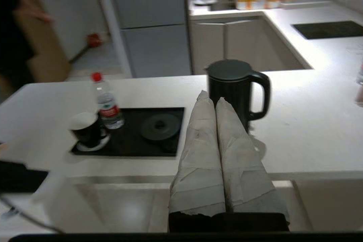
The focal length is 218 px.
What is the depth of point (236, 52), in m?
2.16
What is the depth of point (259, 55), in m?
2.16
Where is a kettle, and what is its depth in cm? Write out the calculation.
Pixel: (234, 88)
Opposite edges: (210, 64), (267, 112)
Apparent size = √((267 - 210)² + (112 - 64)²) = 75 px
Actual size ≈ 21.4 cm
Depth = focal length · actual size / apparent size = 218 · 21.4 / 75 = 62.2 cm
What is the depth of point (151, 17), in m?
1.89
